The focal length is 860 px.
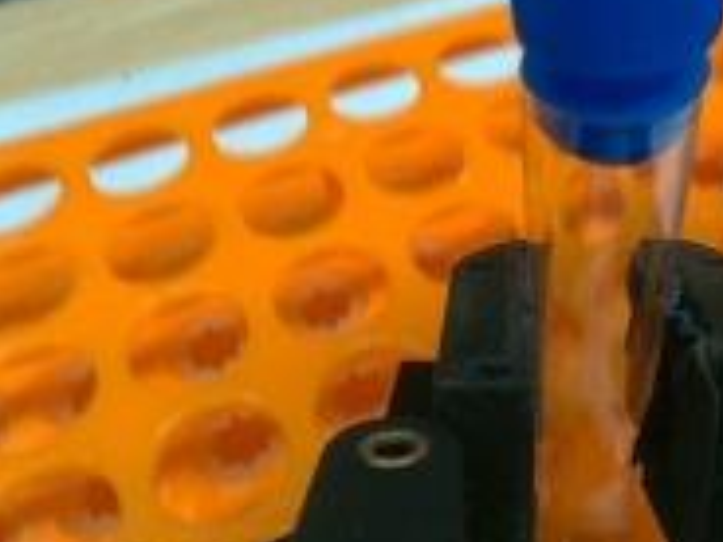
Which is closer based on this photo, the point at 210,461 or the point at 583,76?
the point at 583,76

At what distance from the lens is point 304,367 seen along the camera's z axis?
12.7cm

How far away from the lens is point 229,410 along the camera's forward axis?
0.125 m

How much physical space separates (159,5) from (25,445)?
23.1 centimetres

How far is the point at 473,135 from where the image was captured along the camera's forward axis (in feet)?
0.509

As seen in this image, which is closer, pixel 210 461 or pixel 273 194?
pixel 210 461

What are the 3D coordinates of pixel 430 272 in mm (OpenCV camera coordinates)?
(11, 0, 137)

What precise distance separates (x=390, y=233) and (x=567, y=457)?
6.4 cm

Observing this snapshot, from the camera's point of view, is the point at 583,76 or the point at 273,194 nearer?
the point at 583,76

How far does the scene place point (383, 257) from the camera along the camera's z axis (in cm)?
13.8

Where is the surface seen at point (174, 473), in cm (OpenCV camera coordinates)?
(-2.5, 2.8, 12.1)

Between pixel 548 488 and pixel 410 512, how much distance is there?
0.029m

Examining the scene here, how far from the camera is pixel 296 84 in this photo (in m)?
0.172

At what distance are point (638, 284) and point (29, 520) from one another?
90mm

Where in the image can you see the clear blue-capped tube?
(618, 111)

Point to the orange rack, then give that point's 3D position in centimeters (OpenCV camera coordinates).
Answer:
(49, 347), at (-4.6, 1.2, 13.8)

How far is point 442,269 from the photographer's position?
0.139 m

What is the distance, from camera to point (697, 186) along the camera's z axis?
0.144 m

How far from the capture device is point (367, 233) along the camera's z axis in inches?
5.60
